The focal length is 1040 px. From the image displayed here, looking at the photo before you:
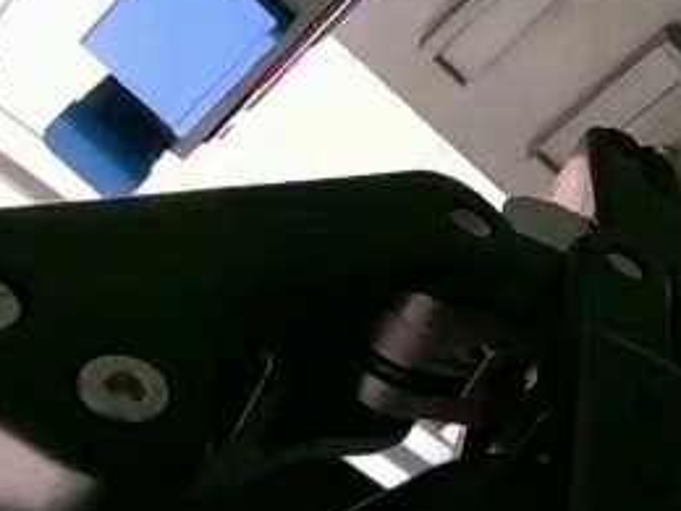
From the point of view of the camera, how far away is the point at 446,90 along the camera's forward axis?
1.042 ft

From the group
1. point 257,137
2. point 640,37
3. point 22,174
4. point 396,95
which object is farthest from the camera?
point 22,174

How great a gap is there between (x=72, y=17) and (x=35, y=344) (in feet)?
0.91

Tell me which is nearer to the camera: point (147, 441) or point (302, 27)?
point (147, 441)

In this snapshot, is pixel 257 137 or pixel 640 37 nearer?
pixel 640 37

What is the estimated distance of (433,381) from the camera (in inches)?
4.55

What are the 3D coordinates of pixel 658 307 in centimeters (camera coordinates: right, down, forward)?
(3.6, 0.6, 11.3)

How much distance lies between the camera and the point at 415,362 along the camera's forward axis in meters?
0.12

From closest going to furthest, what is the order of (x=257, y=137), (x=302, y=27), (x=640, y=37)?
(x=302, y=27) < (x=640, y=37) < (x=257, y=137)

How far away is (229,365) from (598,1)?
0.23 metres

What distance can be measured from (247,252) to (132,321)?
0.052 feet

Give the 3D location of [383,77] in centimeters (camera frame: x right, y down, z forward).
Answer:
(1.4, -5.4, 32.1)

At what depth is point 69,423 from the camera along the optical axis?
77 millimetres

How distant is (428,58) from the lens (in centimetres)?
30.5

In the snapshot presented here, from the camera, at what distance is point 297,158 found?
35.0 cm

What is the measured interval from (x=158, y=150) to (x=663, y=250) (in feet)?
0.28

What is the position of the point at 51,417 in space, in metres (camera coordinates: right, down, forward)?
(-0.020, 0.011, 0.077)

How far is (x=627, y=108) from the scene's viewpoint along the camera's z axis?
301mm

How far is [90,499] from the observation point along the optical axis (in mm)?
76

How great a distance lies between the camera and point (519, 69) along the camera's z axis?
309mm

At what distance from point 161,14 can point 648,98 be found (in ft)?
0.59

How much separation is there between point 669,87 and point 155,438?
25.1cm

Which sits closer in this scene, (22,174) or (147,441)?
(147,441)
